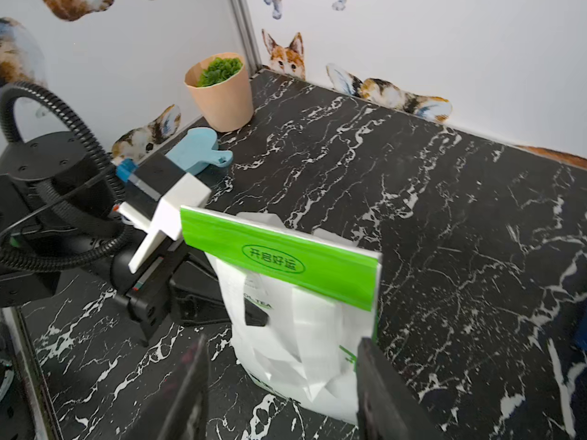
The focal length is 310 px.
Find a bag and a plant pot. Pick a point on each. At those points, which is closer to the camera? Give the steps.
Bag: pixel (310, 279), depth ≈ 15.5 cm
Plant pot: pixel (223, 100), depth ≈ 63.1 cm
Compare the depths: 15.5 < 63.1
Closer to the camera: bag
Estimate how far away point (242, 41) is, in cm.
86.5
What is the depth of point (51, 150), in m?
0.24
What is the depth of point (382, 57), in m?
0.61
